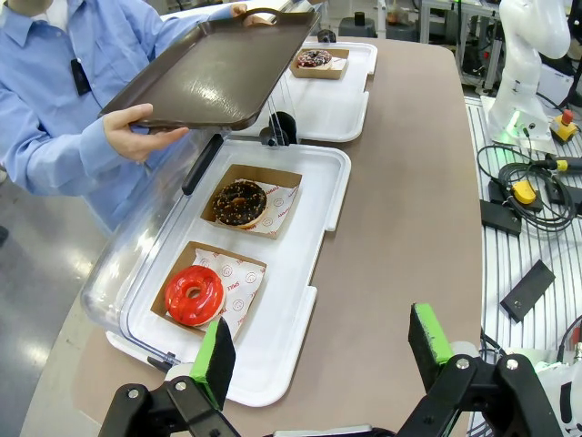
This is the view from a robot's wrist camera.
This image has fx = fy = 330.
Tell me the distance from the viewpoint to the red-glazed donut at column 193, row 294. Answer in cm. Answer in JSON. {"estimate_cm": 46.1}
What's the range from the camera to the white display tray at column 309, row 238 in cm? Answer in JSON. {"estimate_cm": 51.8}
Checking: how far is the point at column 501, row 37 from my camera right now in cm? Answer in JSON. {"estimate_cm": 167.7}
